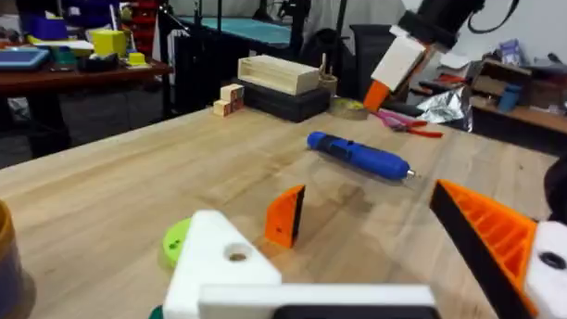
In terms of depth, which comes first from the camera: the spot at (236,31) or the spot at (213,123)? Answer in JSON.
Answer: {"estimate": "spot at (213,123)"}
Estimate the camera's range to the spot at (117,87). Answer in m. Answer in JSON.
Answer: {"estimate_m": 3.19}
Find out if the spot at (524,109) is farther than 1 m from the camera
Answer in JSON.
Answer: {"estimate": true}
Compute the norm of the vector from the spot at (174,20) to the spot at (524,109). Answer in m. Answer in JSON.
Answer: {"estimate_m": 2.09}
